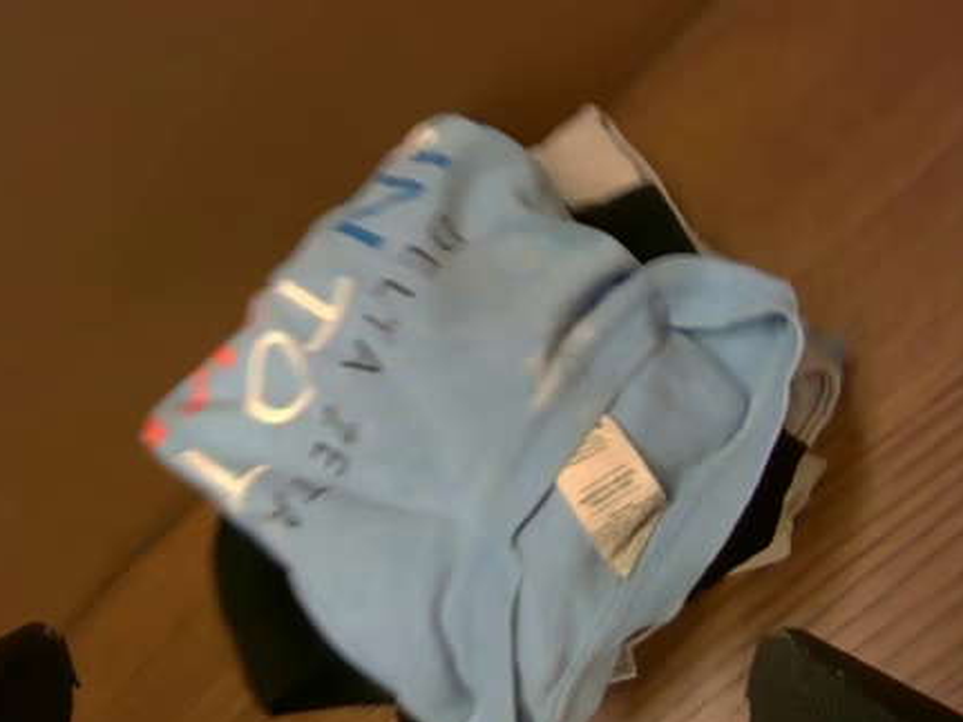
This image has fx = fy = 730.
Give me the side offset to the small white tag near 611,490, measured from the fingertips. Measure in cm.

6.2 to the right

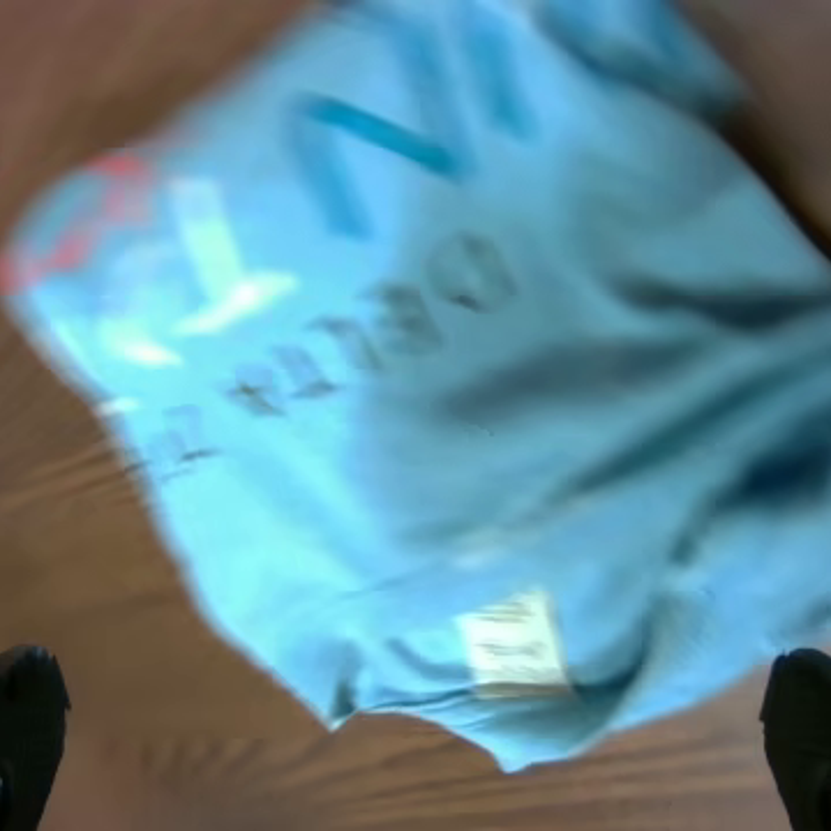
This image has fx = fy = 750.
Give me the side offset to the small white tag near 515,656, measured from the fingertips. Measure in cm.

2.8 to the right

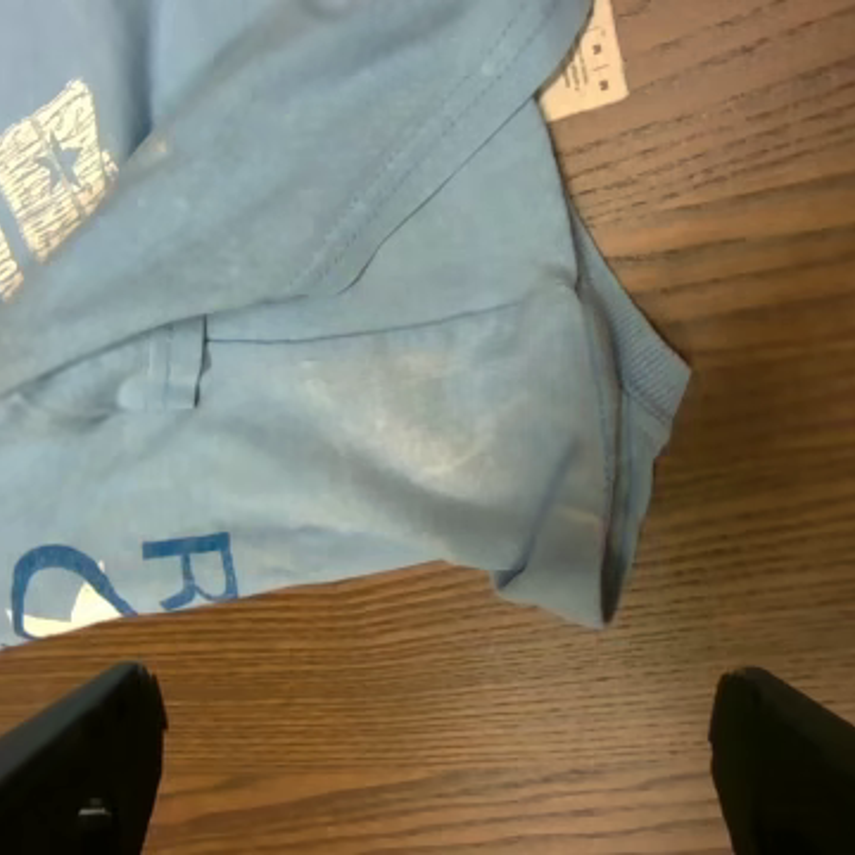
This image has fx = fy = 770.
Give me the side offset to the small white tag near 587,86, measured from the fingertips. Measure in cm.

3.8 to the right

